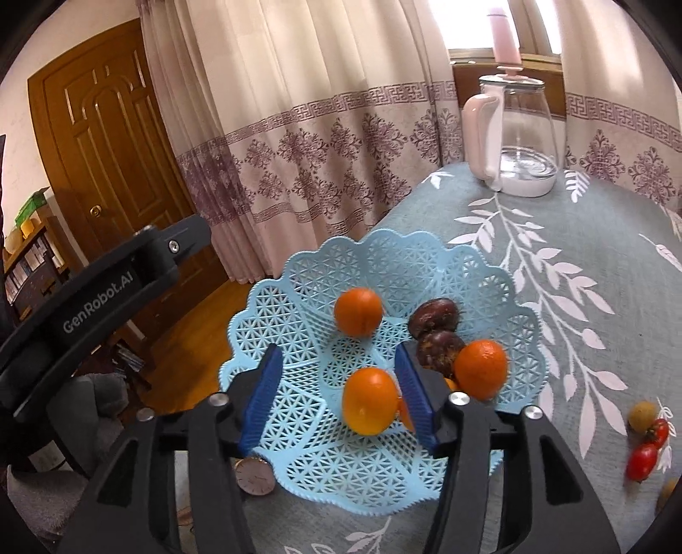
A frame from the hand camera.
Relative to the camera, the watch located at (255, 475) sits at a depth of 0.140 meters.
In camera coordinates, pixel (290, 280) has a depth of 0.224 meters.
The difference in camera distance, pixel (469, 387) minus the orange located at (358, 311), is -0.068 meters.
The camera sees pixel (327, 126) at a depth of 0.673 meters.
